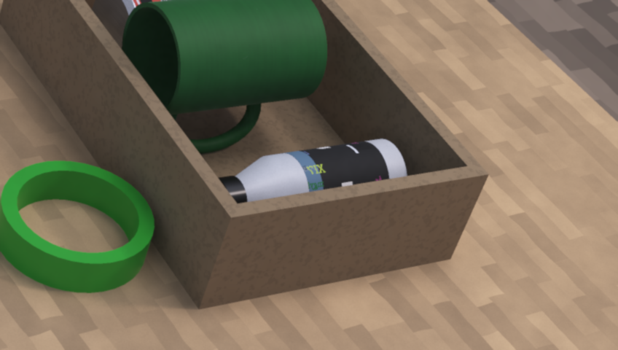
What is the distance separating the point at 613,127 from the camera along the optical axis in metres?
1.42

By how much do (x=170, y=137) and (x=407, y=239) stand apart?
176 mm

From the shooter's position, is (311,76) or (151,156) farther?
(311,76)

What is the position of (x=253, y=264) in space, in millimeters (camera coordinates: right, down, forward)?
(-34, 54, 1116)

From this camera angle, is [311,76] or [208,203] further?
[311,76]

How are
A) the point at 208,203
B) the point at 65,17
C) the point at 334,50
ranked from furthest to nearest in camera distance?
the point at 334,50
the point at 65,17
the point at 208,203

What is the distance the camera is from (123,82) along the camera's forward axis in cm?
115.6

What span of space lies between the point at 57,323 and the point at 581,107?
530 mm

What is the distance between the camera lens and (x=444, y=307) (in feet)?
3.90

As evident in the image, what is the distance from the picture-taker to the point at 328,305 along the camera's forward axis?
45.47 inches

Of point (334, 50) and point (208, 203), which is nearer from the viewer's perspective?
point (208, 203)

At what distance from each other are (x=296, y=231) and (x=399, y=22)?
1.237ft

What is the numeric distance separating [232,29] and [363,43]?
129mm

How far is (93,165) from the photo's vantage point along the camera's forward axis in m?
1.20

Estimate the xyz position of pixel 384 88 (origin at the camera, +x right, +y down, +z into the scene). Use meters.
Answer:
(0.052, -0.059, 1.248)

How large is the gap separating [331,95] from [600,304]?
0.24 meters

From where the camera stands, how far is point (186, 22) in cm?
115.6

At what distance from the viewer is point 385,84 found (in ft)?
4.09

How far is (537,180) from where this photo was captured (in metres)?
1.33

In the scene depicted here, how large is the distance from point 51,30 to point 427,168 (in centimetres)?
26.9

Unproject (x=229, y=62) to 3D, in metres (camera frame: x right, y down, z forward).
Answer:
(-0.051, -0.072, 1.168)

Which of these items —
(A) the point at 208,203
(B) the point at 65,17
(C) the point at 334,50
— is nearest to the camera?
(A) the point at 208,203

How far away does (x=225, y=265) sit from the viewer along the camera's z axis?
3.613ft
